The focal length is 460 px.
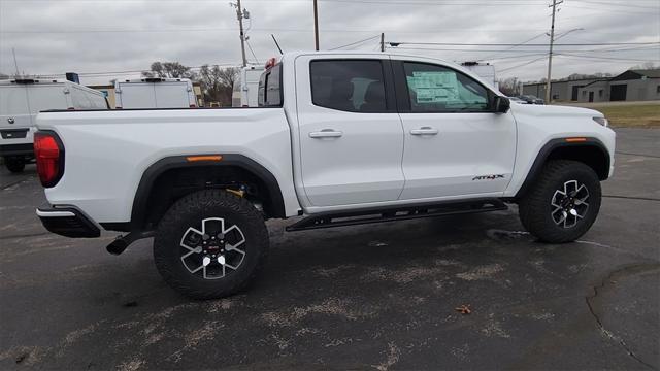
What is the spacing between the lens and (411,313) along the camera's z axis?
3.40 meters

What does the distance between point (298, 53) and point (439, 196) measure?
1.85 meters

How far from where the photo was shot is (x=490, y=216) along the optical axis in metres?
6.12

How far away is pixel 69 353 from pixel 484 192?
12.1ft

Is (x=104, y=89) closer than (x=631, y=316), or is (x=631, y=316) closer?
(x=631, y=316)

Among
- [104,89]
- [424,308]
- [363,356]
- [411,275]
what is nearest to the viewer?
[363,356]

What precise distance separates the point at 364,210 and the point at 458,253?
1274 millimetres

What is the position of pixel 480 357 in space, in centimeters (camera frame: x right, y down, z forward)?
(92, 106, 282)

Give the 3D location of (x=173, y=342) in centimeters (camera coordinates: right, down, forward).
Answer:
(-105, 106, 309)

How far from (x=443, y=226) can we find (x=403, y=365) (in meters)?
3.18

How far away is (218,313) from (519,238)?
3390 millimetres

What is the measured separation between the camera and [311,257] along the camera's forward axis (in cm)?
477

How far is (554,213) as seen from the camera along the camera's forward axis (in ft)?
15.5

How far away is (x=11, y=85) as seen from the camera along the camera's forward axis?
39.0 feet

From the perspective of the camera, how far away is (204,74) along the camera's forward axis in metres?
73.3

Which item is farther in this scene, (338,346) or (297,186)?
(297,186)

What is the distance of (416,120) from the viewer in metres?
4.10

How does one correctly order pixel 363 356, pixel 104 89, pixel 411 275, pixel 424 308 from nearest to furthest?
1. pixel 363 356
2. pixel 424 308
3. pixel 411 275
4. pixel 104 89

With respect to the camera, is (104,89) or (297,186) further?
(104,89)

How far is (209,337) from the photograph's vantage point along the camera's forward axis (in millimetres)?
3146

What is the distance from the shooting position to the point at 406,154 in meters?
4.11

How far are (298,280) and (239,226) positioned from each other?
83 centimetres

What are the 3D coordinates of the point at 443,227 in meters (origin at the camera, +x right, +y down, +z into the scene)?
(1.41, 0.52, 5.69)
